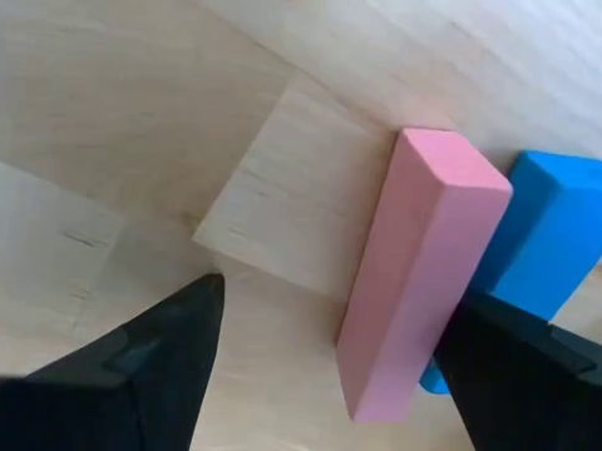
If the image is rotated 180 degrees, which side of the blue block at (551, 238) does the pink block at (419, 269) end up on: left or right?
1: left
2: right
2
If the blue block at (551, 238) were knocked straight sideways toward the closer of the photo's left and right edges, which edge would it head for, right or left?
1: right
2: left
1
